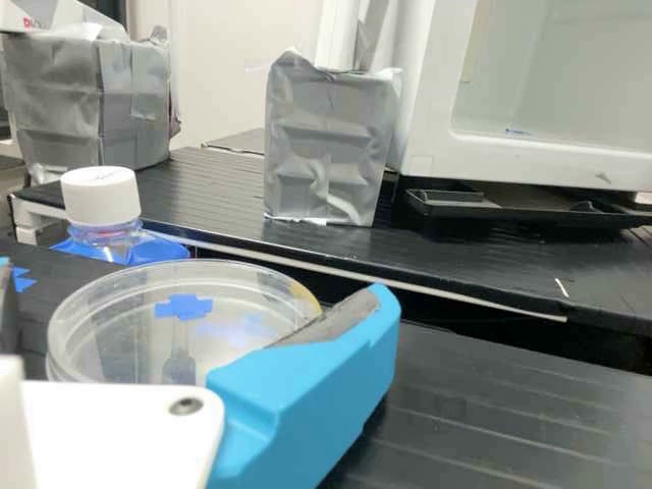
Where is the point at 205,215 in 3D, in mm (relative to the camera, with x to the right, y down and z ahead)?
(-96, -22, 342)

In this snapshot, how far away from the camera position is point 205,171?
454 millimetres

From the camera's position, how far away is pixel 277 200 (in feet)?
1.13

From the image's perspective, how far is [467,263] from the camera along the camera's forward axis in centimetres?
30.9

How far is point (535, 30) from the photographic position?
0.62 m

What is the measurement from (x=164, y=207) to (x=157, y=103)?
0.493 ft

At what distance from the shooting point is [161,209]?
0.34 metres

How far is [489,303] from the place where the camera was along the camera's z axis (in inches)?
10.85

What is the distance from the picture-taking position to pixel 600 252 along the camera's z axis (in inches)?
14.04

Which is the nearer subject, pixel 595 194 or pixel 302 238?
pixel 302 238

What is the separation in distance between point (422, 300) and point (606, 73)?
0.42 meters

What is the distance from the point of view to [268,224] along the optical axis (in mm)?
338

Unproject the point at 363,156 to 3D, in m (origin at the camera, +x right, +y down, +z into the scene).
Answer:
(0.025, -0.066, 0.331)

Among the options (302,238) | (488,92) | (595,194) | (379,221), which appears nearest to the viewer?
(302,238)

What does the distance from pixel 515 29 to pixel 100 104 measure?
0.54 m

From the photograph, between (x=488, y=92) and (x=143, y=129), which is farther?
(x=488, y=92)

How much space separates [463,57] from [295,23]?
2.973 ft

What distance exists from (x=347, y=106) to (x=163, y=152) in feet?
0.79

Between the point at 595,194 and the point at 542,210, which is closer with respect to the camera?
the point at 542,210

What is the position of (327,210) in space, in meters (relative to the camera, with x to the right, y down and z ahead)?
(-0.002, -0.027, 0.349)

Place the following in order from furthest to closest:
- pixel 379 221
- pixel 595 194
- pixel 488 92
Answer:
pixel 488 92 → pixel 595 194 → pixel 379 221

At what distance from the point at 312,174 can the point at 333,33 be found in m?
0.10

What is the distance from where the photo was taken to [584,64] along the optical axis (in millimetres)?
548
